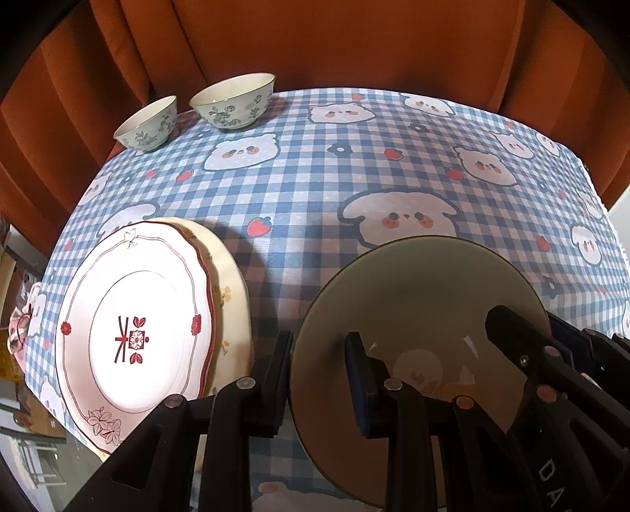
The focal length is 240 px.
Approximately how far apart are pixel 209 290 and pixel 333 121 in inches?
11.85

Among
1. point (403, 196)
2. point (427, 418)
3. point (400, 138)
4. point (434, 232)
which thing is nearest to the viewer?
point (427, 418)

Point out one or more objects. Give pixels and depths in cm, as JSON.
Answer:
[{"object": "cream plate", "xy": [232, 299], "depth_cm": 13.5}, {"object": "floral plate", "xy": [133, 335], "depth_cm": 14.2}, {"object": "olive-green bowl", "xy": [417, 315], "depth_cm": 12.2}]

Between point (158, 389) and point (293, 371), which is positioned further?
point (158, 389)

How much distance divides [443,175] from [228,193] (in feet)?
0.807

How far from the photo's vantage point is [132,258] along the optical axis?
156mm

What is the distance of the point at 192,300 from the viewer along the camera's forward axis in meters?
0.130

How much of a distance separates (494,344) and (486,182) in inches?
9.71

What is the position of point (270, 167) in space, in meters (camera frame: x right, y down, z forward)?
(-0.054, -0.123, 0.253)

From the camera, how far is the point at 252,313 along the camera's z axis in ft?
0.578

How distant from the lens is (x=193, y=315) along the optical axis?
12.6 cm

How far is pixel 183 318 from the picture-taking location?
0.131m

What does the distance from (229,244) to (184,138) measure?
10.71 inches

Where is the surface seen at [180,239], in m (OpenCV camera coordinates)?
(-0.094, -0.025, 0.146)

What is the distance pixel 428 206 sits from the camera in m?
0.218

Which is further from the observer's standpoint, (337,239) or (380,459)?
(337,239)

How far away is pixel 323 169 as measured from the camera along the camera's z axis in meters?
0.247

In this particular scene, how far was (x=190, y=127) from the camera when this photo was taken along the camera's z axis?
33.5 cm
